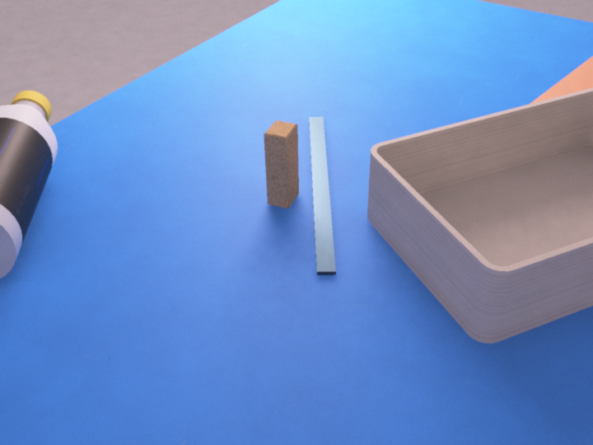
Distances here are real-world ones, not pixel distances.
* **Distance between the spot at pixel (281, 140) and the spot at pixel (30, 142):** 17.2 centimetres
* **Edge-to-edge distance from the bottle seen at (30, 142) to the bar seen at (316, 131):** 18.3 centimetres
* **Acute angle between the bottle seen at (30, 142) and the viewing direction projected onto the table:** 3°
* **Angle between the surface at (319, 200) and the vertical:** 90°
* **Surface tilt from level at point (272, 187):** 90°
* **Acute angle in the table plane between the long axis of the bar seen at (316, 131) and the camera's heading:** 0°
